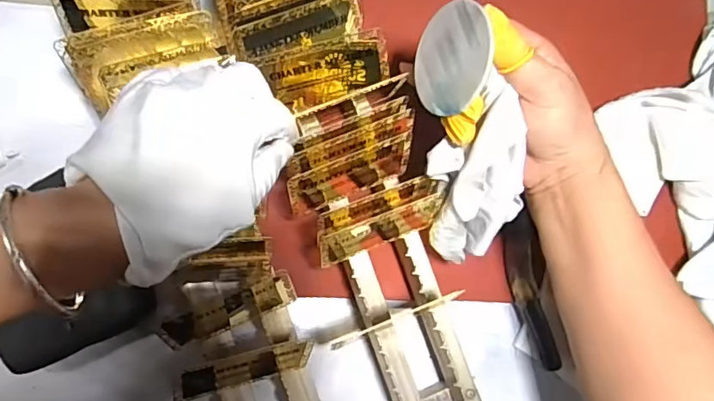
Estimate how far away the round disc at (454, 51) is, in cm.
29.1
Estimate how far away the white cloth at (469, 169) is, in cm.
31.9
